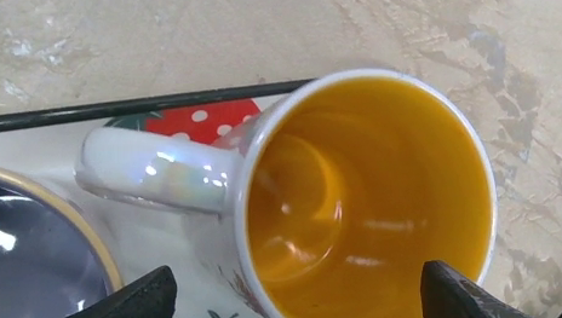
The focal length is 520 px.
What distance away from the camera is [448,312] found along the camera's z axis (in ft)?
0.37

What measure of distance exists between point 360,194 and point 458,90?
4.45 inches

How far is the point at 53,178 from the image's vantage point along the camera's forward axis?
237mm

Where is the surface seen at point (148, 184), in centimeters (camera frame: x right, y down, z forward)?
(-3.8, 0.8, 15.5)

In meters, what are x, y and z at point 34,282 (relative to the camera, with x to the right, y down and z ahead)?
(-0.103, 0.052, 0.225)

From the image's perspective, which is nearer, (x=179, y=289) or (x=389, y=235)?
(x=389, y=235)

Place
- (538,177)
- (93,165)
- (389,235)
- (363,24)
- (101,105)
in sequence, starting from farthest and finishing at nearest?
(538,177), (363,24), (101,105), (389,235), (93,165)

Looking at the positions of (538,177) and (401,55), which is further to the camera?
(538,177)

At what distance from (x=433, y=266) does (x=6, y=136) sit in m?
0.18

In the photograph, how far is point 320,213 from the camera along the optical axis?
0.27m

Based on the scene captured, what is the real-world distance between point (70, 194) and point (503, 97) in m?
0.25

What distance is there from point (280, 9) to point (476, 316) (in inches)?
8.58

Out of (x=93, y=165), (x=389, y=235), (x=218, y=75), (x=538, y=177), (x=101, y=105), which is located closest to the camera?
(x=93, y=165)

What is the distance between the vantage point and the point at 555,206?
329 millimetres

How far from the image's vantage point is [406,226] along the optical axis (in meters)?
0.20

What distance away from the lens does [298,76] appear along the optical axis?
279 mm

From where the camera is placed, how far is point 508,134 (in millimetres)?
320

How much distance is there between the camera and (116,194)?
160mm

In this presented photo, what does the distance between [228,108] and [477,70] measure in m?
0.16

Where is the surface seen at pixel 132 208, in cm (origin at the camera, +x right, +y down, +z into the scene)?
(-6.8, 2.3, 24.6)

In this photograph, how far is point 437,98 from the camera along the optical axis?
0.16 metres

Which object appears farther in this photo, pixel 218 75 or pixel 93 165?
pixel 218 75
